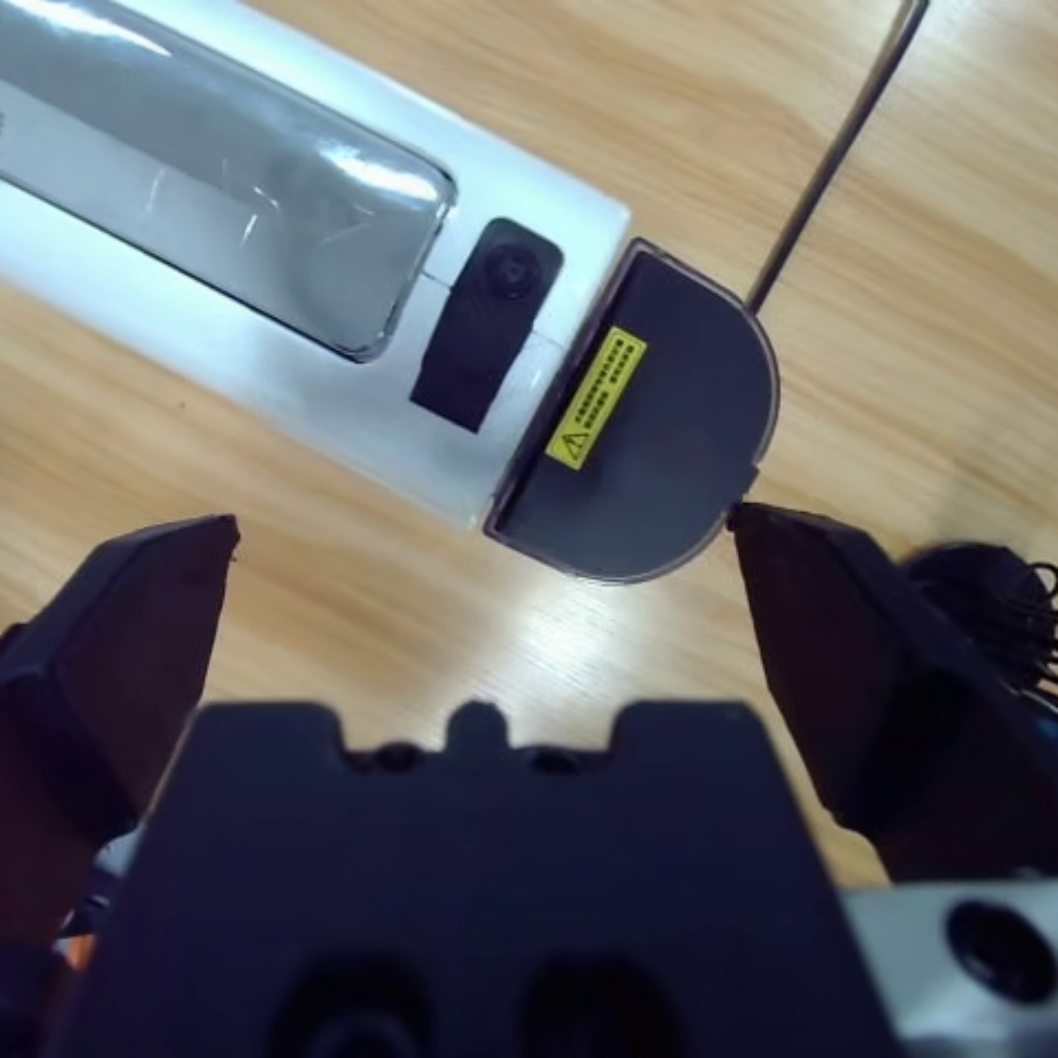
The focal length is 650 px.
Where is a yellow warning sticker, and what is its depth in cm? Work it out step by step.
Pixel: (594, 397)
Opposite edges: (561, 461), (630, 335)
Apparent span = sqrt((630 - 561)^2 + (461 - 335)^2) = 144 px
Physical span ≈ 4.5 cm
Depth = focal length * physical span / apparent span = 650 * 4.5 / 144 = 20.3 cm
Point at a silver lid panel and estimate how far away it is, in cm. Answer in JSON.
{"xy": [133, 122], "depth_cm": 15.4}
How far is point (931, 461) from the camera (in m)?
0.373
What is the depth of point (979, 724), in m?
0.071
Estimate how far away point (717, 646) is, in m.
0.391
